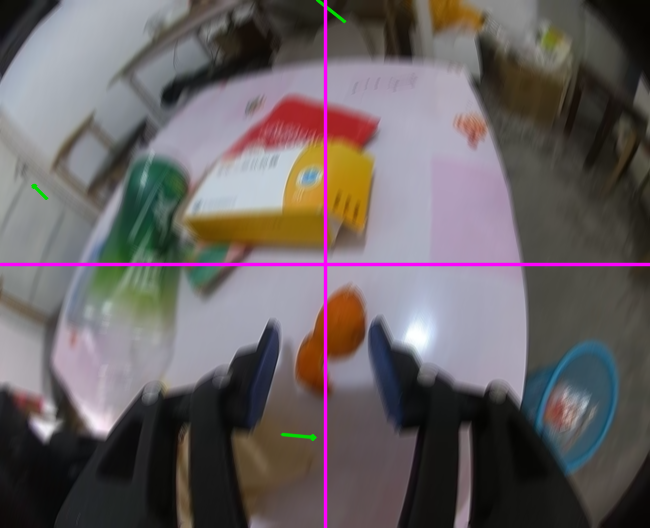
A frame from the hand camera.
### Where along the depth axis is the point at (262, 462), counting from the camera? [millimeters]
~113 mm

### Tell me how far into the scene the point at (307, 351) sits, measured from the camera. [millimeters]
~133 mm

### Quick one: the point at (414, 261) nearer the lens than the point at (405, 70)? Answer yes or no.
yes

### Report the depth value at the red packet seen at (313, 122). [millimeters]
~215 mm

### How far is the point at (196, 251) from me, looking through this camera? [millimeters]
~181 mm

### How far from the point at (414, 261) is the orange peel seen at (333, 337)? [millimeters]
~66 mm

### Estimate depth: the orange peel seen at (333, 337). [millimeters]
~129 mm

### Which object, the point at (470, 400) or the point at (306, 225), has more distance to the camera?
the point at (306, 225)

